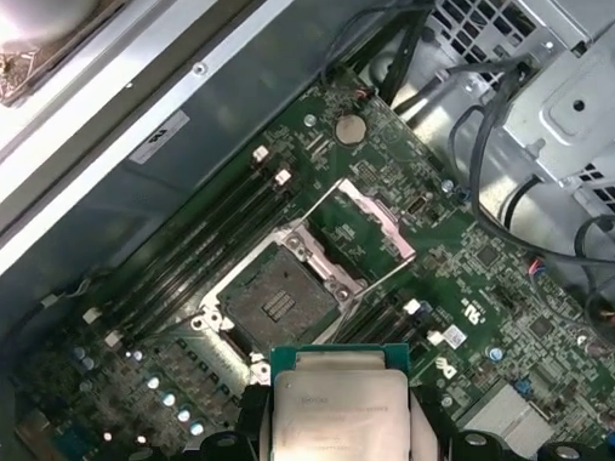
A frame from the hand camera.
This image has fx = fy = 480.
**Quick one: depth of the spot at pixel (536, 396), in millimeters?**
315 mm

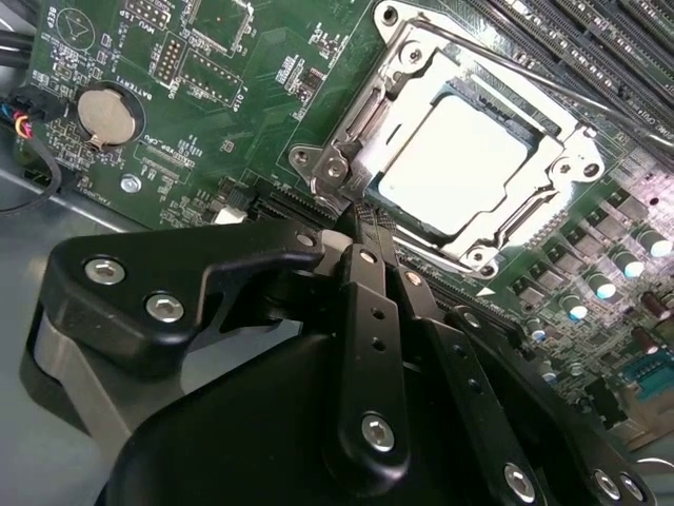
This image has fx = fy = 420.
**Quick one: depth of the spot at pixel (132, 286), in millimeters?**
71 mm

